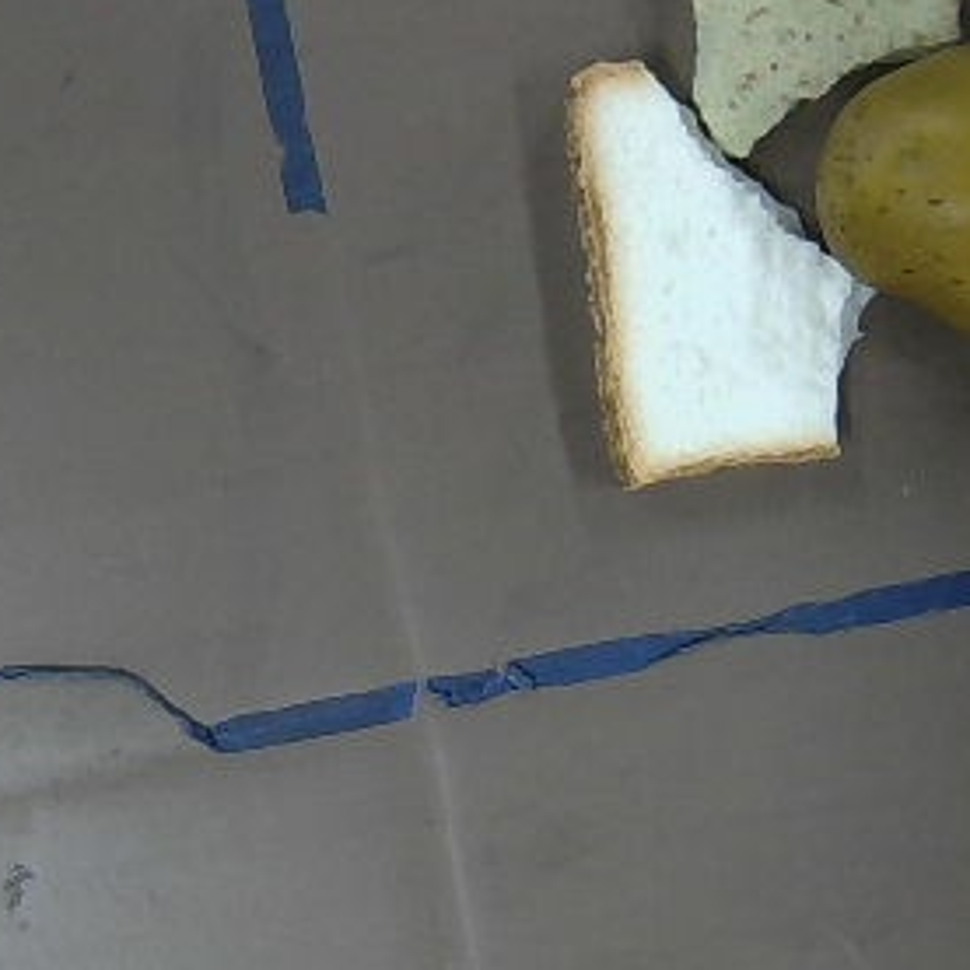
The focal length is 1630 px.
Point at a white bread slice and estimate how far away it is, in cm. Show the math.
Pixel: (726, 316)
Opposite edges: (589, 278), (822, 249)
Size in pixels = √((822 - 589)² + (278 - 249)²) = 235 px
Physical size ≈ 6.1 cm
Depth = focal length × physical size / size in pixels = 1630 × 6.1 / 235 = 42.3 cm
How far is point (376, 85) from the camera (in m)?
0.434
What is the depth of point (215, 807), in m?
0.455
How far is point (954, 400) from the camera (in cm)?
44.3
